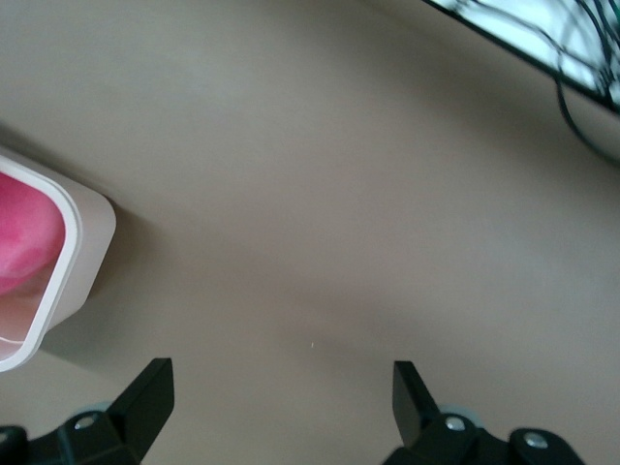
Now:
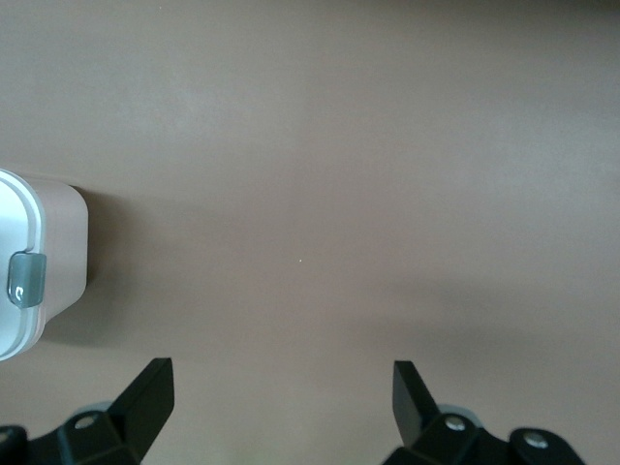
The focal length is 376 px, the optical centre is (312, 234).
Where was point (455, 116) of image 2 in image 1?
[507, 253]
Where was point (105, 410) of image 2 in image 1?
on the gripper
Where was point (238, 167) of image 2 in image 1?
[284, 233]
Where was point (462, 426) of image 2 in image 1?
on the gripper
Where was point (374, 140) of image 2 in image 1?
[424, 251]
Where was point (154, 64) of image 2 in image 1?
[235, 107]
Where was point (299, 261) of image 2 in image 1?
[313, 342]
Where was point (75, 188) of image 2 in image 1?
[110, 201]
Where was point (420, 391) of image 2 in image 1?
on the gripper
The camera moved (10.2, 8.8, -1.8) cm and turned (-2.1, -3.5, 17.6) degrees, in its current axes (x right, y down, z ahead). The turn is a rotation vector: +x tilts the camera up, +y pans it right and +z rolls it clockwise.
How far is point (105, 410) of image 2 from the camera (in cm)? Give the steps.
Match in image 1: it moves with the camera, so can't triangulate
Depth by eye ≈ 12.1 cm
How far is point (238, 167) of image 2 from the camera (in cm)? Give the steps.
Match in image 1: (284, 233)
Lens distortion: small
Without the rotation = (284, 233) rotated by (2.1, 3.5, -17.6) degrees = (306, 224)
Parallax in x = 306 - 238 = 68 px
Pixels from centre = 306 - 312 = -6 px
Depth = (focal length * move right - pixels from centre * move ahead) / parallax = (376 * 10.2 - (-6) * (-1.8)) / 68 = (3835.2 - 10.8) / 68 = 3824.4 / 68 = 56.2 cm
